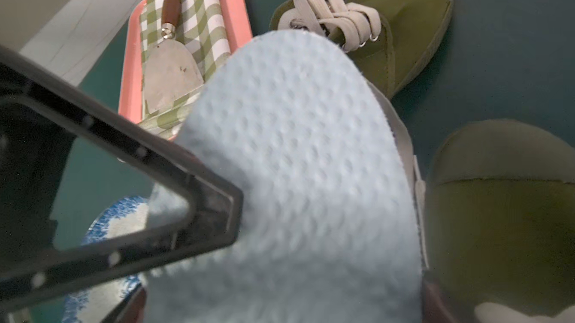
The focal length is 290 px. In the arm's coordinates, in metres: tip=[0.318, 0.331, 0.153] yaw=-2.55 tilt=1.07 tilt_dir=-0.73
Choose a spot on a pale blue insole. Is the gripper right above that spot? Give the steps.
Pale blue insole: at (290, 141)
Going straight down, the gripper lands at: (293, 287)
Offset right in the picture ≈ 0.012 m
Offset up in the picture ≈ 0.034 m
Picture right, in the arm's axes = (cos(yaw), sin(yaw)) = (cos(-2.55), sin(-2.55)) = (-0.830, -0.558)
Picture up, in the arm's axes = (-sin(yaw), cos(yaw)) = (0.558, -0.830)
Move = offset right · picture right + offset up · picture up = 0.012 · (-0.830, -0.558) + 0.034 · (0.558, -0.830) = (0.009, -0.035) m
Goal = tip + move = (0.318, 0.331) + (0.009, -0.035) = (0.327, 0.296) m
Distance to move = √(0.009² + (-0.035)²) = 0.036 m
Lined up (within 0.02 m)? 0.036 ≥ 0.02, so no
